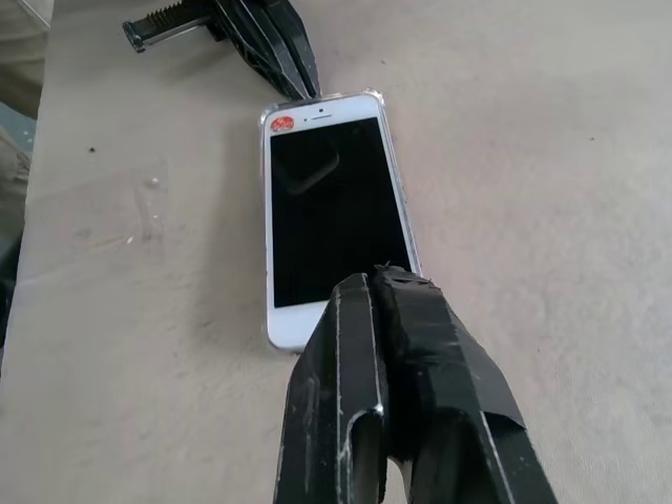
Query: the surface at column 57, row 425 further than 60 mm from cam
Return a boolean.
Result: true
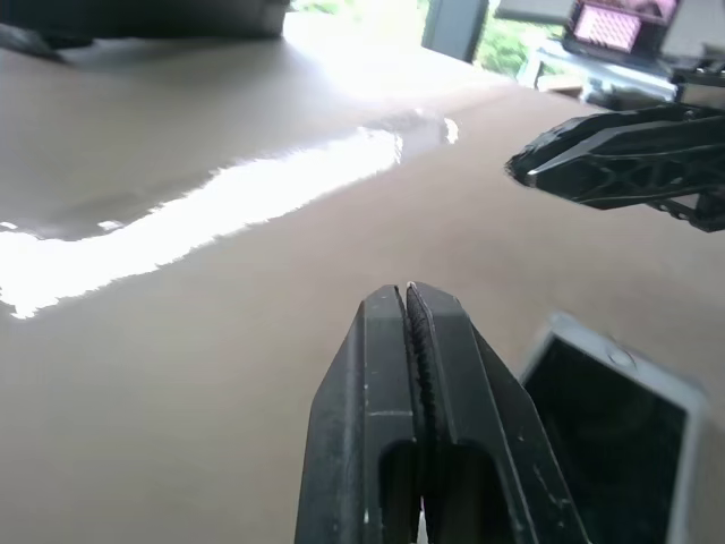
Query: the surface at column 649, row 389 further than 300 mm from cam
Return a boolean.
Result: false
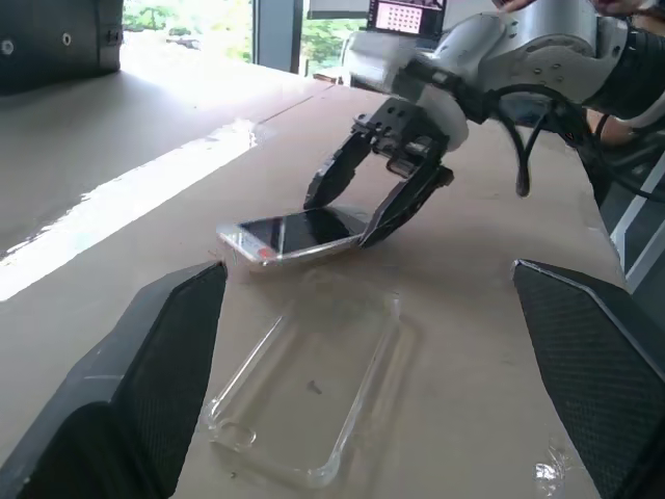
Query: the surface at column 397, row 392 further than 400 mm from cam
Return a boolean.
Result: false
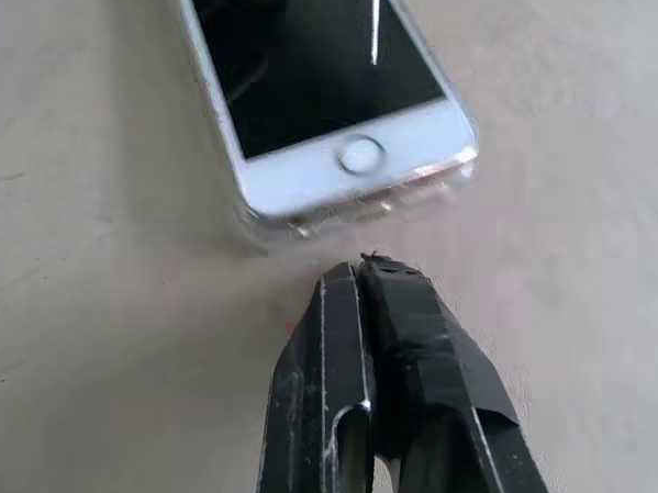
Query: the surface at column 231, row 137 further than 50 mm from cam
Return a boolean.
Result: true
